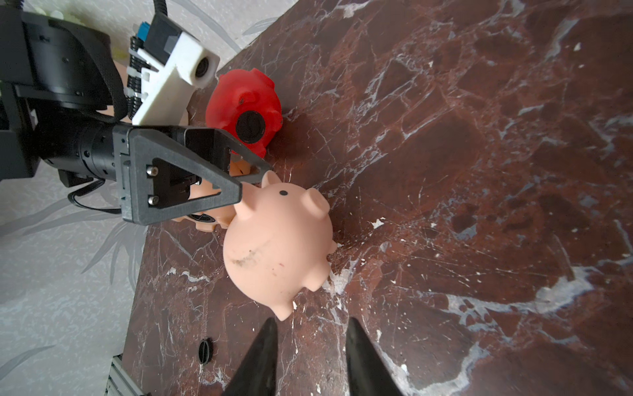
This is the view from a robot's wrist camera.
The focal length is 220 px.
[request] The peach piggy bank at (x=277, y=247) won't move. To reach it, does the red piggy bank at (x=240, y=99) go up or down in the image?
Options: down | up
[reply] down
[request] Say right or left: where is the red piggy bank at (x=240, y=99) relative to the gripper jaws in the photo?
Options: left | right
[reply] left
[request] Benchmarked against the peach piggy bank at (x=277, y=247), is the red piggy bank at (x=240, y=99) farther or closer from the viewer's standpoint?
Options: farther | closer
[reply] farther
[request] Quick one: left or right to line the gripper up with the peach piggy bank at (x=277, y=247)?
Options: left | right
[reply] left
